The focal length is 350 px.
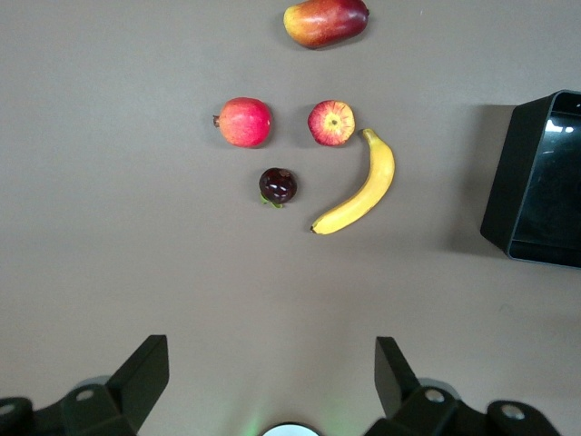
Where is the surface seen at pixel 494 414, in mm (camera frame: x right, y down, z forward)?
(55, 53, 96)

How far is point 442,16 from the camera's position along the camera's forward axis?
0.539 meters

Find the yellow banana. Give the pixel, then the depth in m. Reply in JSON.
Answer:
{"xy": [374, 188], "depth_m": 0.565}

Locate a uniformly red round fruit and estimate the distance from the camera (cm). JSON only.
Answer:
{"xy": [244, 123], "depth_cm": 51.8}

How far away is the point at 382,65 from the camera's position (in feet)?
1.828

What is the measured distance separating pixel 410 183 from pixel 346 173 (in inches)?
4.39

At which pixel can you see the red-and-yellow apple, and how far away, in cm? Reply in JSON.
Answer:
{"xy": [332, 123], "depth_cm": 51.8}

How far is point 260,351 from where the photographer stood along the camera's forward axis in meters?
0.681

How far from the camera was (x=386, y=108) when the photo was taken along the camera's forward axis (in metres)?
0.572

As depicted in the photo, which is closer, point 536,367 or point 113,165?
point 113,165

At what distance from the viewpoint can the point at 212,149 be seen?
23.41 inches

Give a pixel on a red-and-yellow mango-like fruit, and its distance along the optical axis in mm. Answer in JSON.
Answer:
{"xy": [324, 22], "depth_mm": 499}

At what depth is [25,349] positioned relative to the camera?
694mm

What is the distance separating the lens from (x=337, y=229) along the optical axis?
0.586m

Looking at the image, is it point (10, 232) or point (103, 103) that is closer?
point (103, 103)

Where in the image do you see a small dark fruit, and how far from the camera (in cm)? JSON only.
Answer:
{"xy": [279, 185], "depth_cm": 55.2}

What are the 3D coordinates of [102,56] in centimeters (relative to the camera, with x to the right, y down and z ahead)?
(-31.0, -26.8, 56.5)

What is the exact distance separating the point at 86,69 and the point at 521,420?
0.692 metres

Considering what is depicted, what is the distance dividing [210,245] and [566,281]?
2.129ft

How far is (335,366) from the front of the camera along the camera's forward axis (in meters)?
0.684

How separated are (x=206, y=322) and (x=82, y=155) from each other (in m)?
0.372
